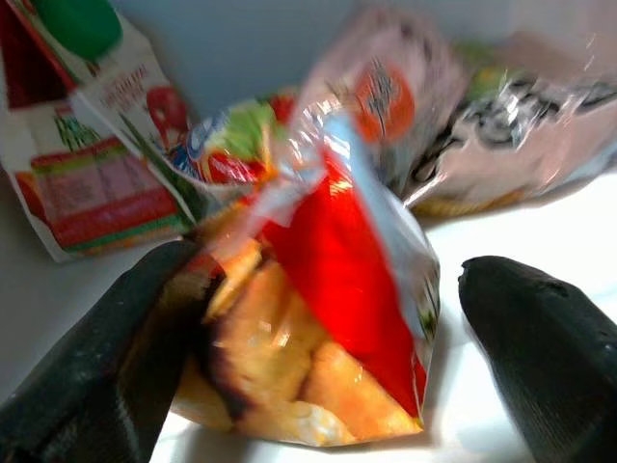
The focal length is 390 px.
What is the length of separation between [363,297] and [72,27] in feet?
0.523

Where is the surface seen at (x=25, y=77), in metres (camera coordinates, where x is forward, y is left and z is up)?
(0.143, 0.104, 0.055)

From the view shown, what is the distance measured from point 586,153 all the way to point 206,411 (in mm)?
141

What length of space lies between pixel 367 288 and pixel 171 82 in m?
0.167

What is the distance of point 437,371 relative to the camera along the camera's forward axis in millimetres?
101

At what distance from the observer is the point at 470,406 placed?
0.092 meters

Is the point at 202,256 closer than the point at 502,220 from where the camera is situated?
Yes

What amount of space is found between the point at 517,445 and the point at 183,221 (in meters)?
0.142

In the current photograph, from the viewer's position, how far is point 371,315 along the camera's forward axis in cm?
8.1

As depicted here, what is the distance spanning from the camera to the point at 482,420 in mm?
90

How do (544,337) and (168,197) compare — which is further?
(168,197)

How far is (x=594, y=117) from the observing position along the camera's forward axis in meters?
0.130

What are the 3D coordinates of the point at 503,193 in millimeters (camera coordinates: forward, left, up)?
(133, -68, 12)

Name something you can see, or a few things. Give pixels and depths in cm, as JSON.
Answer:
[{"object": "carton", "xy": [86, 183], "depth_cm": 15.6}]

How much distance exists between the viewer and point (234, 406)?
0.087 meters

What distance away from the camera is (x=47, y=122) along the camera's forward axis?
0.146 metres

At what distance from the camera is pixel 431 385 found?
0.323 ft

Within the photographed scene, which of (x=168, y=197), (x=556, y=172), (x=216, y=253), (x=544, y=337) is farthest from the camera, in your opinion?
(x=168, y=197)
